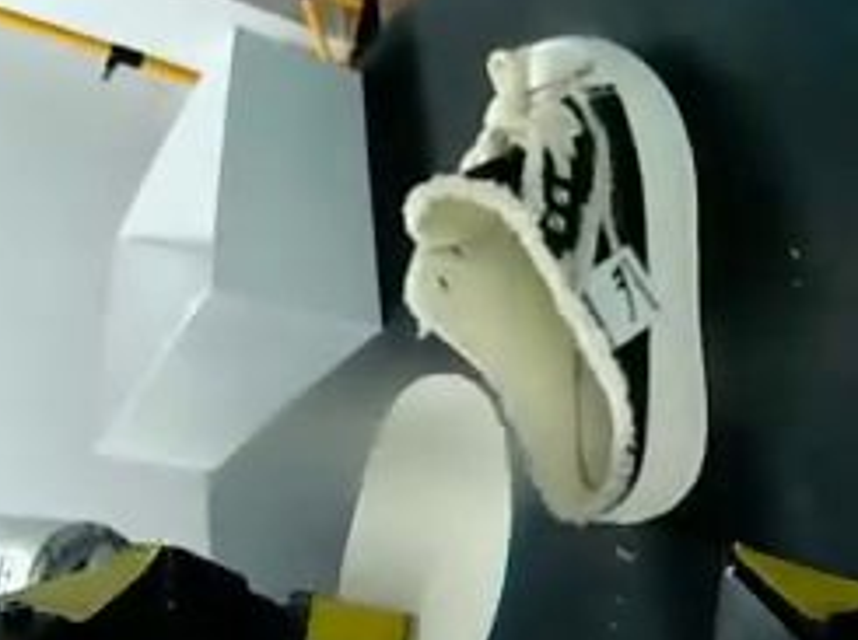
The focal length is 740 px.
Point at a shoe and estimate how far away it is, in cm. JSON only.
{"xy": [555, 271], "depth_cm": 28.7}
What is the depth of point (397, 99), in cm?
63.1
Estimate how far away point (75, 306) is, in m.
1.568
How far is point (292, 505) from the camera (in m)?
0.626
